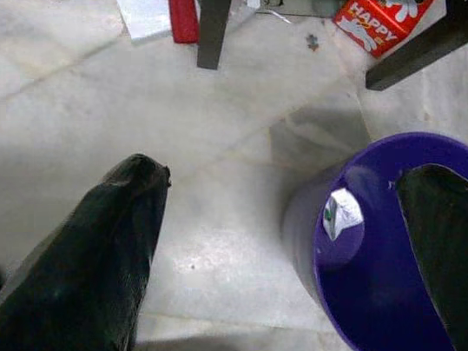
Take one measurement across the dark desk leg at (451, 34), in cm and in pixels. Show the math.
Actual size ≈ 4.9 cm
Endpoints: (442, 18), (458, 47)
Size in the image = √((458 - 442)² + (47 - 18)²) = 33 px
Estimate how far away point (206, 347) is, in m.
0.597
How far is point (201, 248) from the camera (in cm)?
61.1
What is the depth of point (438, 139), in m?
0.430
